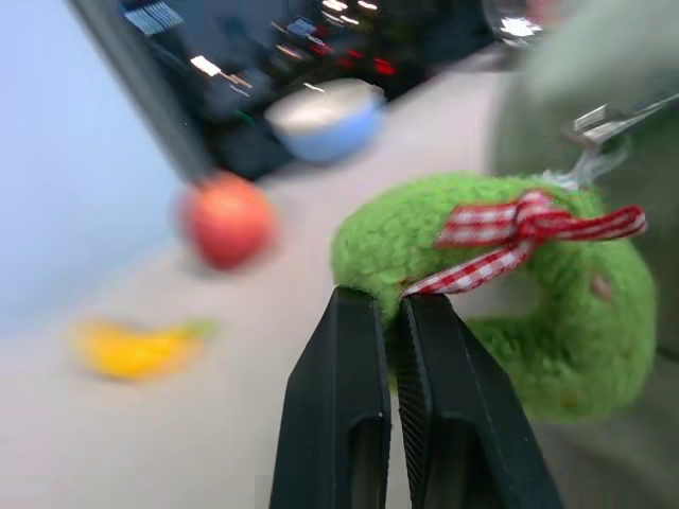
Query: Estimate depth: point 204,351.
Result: 322mm.
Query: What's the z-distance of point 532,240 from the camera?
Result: 79mm.
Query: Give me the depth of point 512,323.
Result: 92mm.
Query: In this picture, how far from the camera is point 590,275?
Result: 78mm.
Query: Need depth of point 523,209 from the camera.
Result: 79mm.
